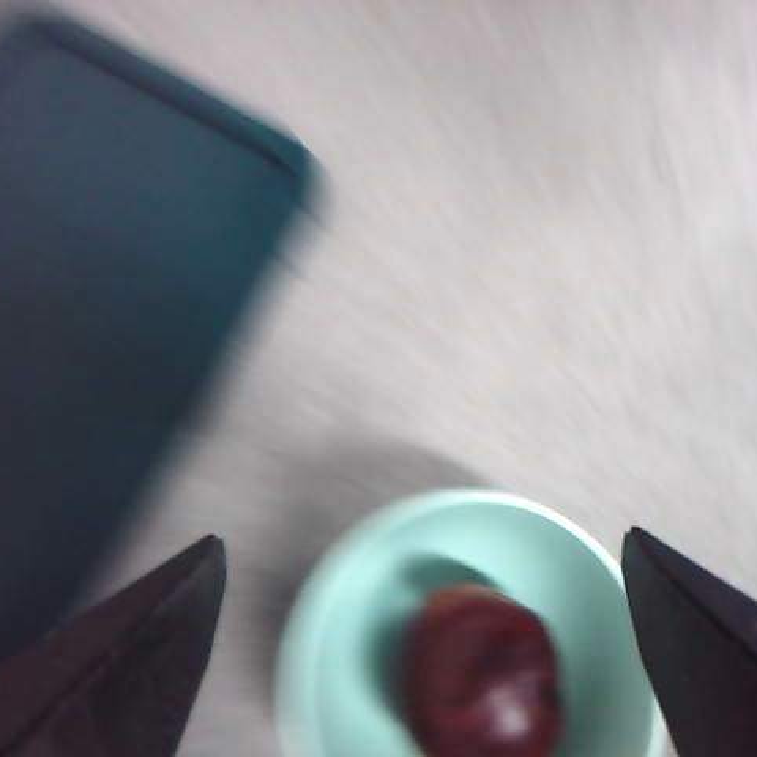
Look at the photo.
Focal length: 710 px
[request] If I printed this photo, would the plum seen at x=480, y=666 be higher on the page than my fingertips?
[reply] no
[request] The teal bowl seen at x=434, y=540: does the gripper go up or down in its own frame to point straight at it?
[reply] down
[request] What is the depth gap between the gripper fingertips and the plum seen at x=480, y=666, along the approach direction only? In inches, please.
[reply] 2.9 inches
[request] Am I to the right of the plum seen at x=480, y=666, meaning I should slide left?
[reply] no
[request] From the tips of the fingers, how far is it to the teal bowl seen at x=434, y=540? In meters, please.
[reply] 0.150 meters
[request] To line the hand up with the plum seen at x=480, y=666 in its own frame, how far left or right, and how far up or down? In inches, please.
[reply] 0.6 inches right, then 3.6 inches down
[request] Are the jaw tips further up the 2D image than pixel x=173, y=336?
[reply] no
